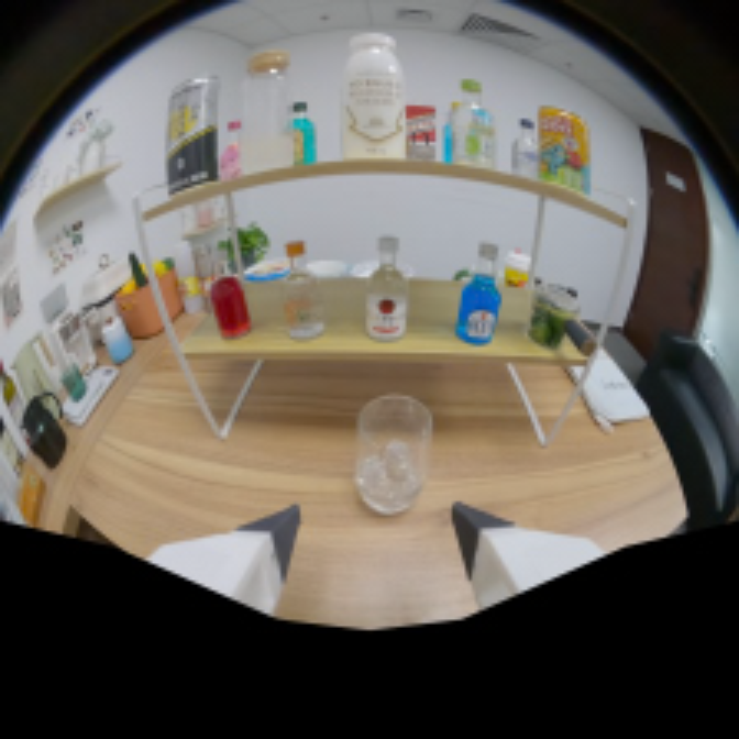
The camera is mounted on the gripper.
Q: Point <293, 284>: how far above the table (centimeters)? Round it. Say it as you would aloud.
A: twenty-two centimetres
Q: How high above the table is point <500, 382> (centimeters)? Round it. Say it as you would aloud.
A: zero centimetres
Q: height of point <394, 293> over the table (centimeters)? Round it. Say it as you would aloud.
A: twenty-one centimetres
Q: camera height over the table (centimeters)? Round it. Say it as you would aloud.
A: thirty-one centimetres
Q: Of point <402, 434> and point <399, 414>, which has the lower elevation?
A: point <402, 434>
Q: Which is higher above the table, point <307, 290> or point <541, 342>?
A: point <307, 290>
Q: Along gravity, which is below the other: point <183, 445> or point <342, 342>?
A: point <183, 445>
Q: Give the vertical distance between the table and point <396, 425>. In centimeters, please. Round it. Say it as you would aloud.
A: ten centimetres
